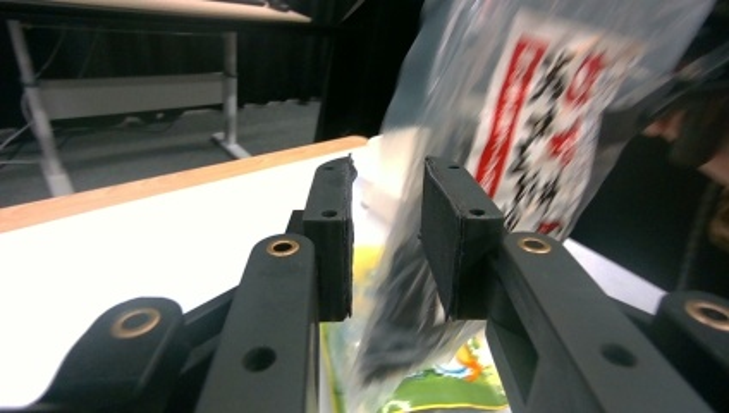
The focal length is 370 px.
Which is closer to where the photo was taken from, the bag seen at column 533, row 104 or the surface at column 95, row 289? The bag seen at column 533, row 104, it seems.
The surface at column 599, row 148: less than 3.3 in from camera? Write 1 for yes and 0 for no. 0
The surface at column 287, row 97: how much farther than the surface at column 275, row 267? Approximately 99.4 in.
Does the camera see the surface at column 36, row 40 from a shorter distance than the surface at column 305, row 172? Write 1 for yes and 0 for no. 0
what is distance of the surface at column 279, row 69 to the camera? 95.3 in, roughly.
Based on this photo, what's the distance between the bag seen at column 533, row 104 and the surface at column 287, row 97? Close to 103.4 in.
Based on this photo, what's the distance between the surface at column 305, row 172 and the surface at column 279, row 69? The distance is about 81.6 in.
